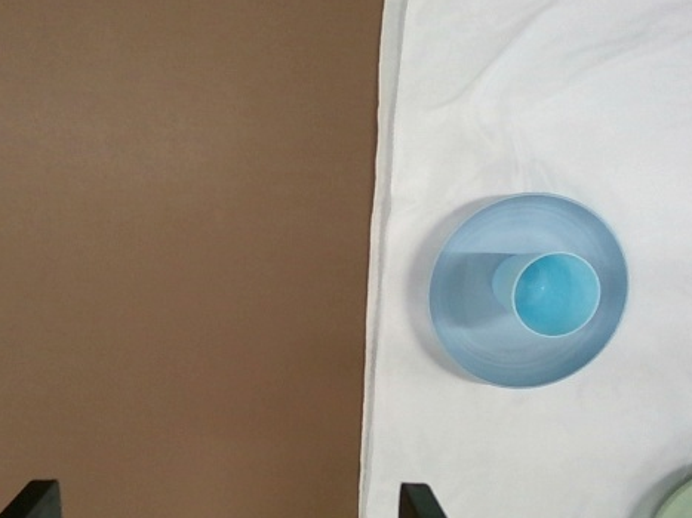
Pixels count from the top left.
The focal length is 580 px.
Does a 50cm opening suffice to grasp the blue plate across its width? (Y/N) Y
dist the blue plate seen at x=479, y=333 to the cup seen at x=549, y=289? 8.0cm
